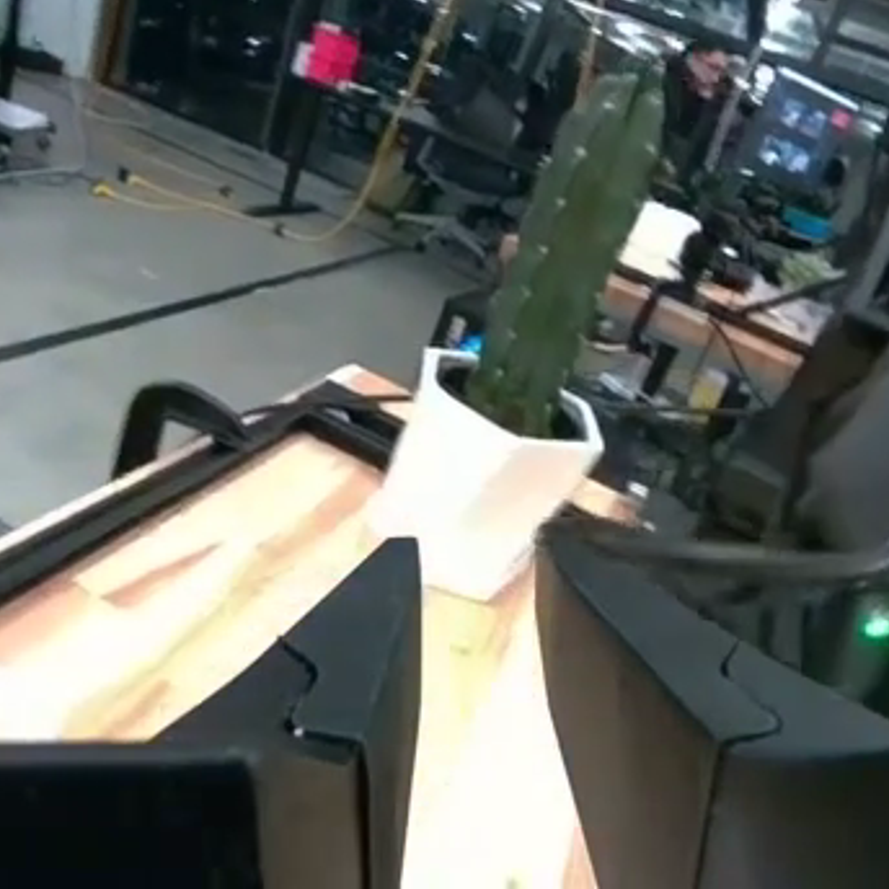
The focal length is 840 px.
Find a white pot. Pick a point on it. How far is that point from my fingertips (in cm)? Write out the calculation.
Where the fingertips would meet: at (491, 578), depth ≈ 11.0 cm
White pot: at (479, 479), depth ≈ 55.8 cm
Forward = object depth - fingertip depth = 55.8 - 11.0 = 44.8 cm
Right of the fingertips ≈ 3.3 cm
Down from the fingertips ≈ 1.2 cm
Straight-line distance = √(forward² + right² + down²) = √(44.8² + 3.3² + 1.2²) = 44.9 cm
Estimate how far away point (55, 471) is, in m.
2.048
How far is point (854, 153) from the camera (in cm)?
281.9
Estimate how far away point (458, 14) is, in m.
4.546
